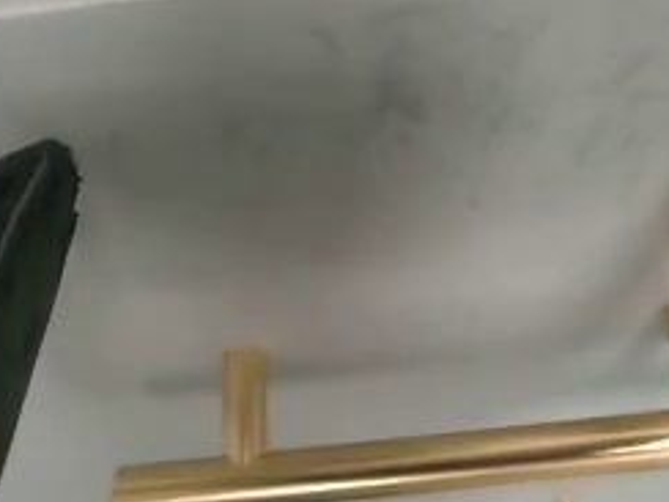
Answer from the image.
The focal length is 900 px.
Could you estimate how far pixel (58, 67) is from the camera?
Approximately 13.7 centimeters.

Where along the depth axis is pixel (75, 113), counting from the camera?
Approximately 14.5 centimeters.

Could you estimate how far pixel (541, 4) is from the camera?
Approximately 13.2 centimeters.

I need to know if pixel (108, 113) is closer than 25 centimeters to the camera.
Yes.

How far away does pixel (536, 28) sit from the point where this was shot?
Approximately 13.6 centimeters.

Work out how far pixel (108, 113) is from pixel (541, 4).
Approximately 7.0 centimeters.

